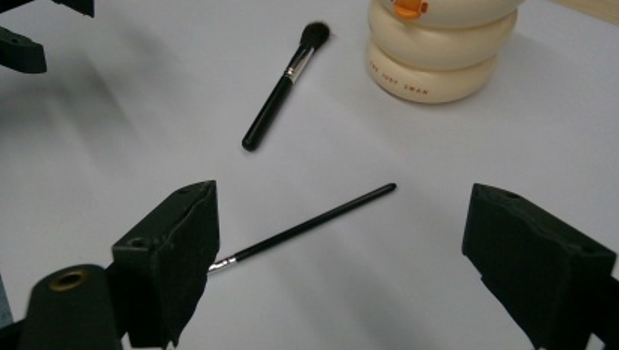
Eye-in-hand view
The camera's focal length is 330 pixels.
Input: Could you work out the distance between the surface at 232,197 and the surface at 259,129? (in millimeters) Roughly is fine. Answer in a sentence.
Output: In the real scene, the surface at 232,197 and the surface at 259,129 are separated by 57 mm, point to point.
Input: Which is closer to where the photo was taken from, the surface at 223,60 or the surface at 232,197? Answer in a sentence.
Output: Of the surface at 223,60 and the surface at 232,197, nearest the camera position is the surface at 232,197.
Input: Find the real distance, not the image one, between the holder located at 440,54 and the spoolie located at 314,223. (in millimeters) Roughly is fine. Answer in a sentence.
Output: In the real scene, the holder located at 440,54 and the spoolie located at 314,223 are separated by 137 mm, point to point.
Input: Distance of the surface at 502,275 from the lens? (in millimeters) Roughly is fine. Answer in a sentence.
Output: The photo places the surface at 502,275 at a depth of 82 mm.
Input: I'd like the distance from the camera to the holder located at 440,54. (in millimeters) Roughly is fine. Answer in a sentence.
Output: Looking through the camera, the holder located at 440,54 is about 212 mm away.
